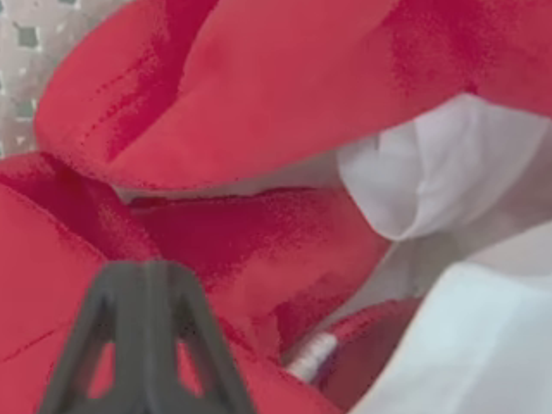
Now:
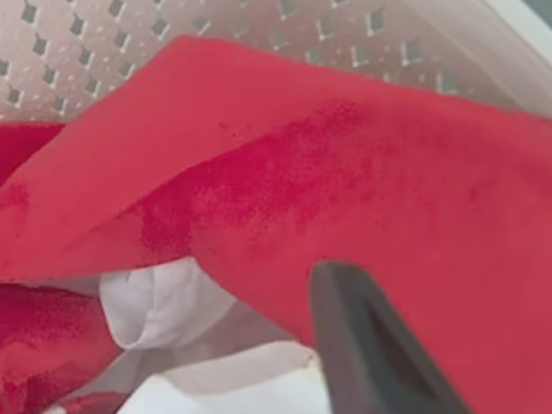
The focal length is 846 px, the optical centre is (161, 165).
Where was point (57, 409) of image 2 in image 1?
[324, 337]
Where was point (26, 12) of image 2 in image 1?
out of view
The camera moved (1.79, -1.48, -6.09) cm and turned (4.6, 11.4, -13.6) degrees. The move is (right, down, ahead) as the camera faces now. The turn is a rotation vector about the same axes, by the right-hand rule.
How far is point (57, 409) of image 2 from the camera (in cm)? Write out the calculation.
In image 1: (324, 337)
Lens distortion: small
Corrected for the turn = (324, 337) rotated by (-4.6, -11.4, 13.6) degrees = (104, 420)
Disparity in x = 104 - 57 = 47 px
Pixels from centre = 104 - 161 = -57 px
Depth = (focal length * move right - pixels from centre * move ahead) / disparity = (846 * 1.79 - (-57) * (-6.09)) / 47 = (1514.34 - 347.13) / 47 = 1167.21 / 47 = 24.8 cm
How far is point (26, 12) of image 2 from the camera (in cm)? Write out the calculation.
In image 1: out of view, so can't triangulate
Estimated depth ~ 22.2 cm
